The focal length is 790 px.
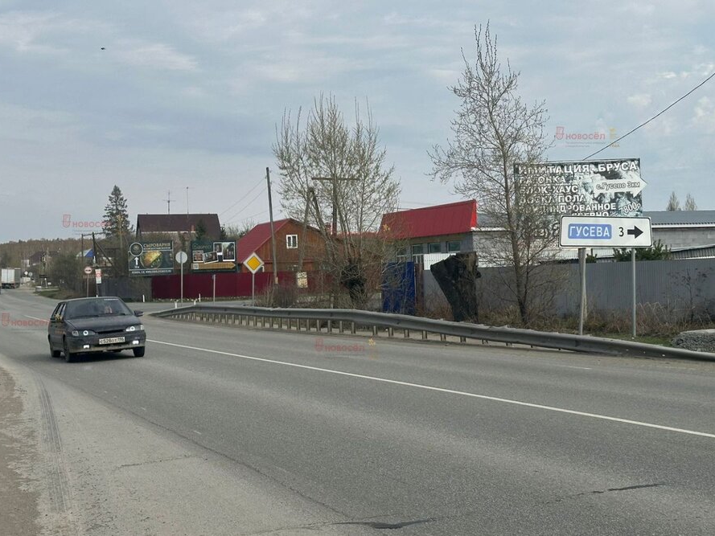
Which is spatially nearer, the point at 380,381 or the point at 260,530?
the point at 260,530

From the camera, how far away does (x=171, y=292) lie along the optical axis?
67170 mm

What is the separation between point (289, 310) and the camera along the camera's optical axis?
27980 mm

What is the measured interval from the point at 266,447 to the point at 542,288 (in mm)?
15797

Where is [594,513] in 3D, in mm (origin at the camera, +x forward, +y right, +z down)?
(5576, 1670, 1727)

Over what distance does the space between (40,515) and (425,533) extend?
10.0ft

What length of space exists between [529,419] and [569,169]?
2352 cm

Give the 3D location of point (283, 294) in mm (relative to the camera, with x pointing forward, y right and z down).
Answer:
(33254, -3094, 1109)

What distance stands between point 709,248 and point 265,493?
24.6 metres

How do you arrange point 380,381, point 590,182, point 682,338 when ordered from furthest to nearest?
point 590,182, point 682,338, point 380,381

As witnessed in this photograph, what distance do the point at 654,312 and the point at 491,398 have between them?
11.0 meters

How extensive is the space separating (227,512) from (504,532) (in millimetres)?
2119

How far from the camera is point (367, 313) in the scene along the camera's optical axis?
23.7m

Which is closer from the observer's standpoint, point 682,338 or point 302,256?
point 682,338

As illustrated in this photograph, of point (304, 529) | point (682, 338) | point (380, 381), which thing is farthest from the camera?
point (682, 338)

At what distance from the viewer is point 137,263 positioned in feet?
231

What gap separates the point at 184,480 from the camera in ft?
23.4

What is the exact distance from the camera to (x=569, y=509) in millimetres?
5679

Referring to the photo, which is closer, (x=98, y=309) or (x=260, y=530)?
(x=260, y=530)

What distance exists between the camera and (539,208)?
22119mm

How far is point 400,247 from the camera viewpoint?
29.7 metres

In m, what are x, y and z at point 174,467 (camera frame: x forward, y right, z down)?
(7.67, -1.77, 1.92)

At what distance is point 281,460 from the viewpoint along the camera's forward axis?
7668 millimetres
